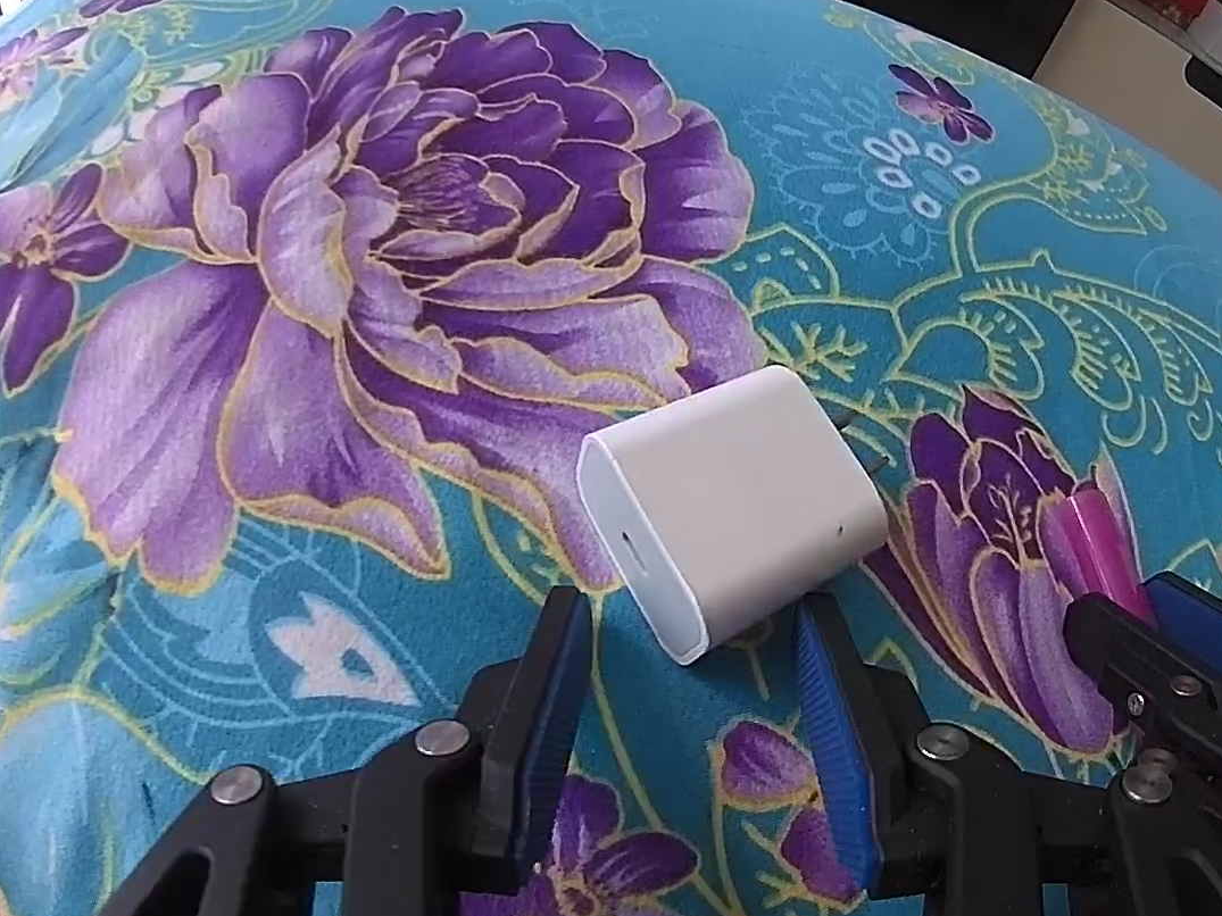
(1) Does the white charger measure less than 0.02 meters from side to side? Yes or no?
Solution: No.
